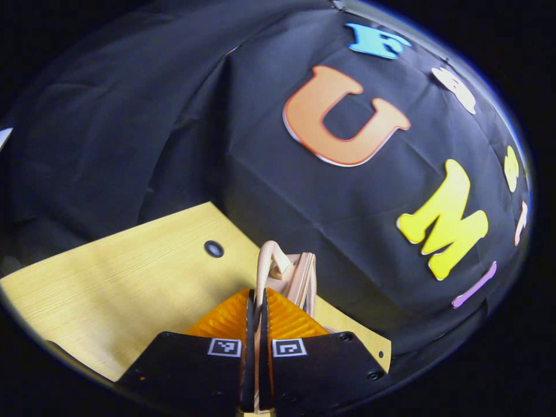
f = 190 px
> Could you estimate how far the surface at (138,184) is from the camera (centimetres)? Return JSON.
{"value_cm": 50.4}
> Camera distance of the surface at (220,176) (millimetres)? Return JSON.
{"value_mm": 533}
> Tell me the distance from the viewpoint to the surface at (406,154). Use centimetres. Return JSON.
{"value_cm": 38.2}
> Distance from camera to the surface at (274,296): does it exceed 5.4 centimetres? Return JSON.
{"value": true}
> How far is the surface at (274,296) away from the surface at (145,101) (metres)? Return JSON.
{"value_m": 0.607}
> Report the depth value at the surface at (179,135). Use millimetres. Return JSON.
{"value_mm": 498}
